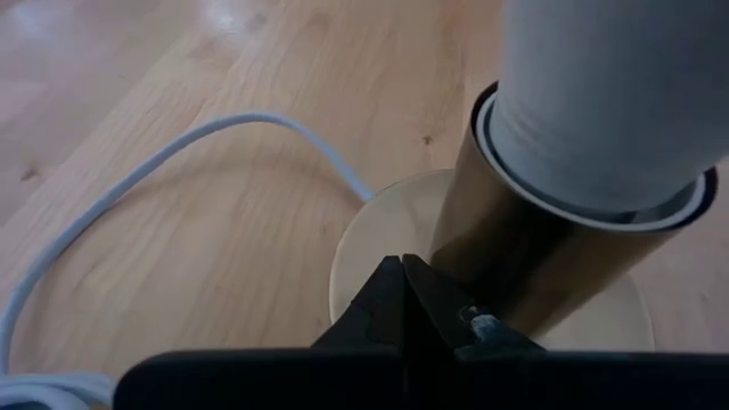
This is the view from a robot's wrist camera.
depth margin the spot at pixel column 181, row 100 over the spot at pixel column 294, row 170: 1 inch.
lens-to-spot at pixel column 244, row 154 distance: 6 inches.
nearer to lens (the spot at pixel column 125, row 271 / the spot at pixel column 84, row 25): The spot at pixel column 125, row 271.
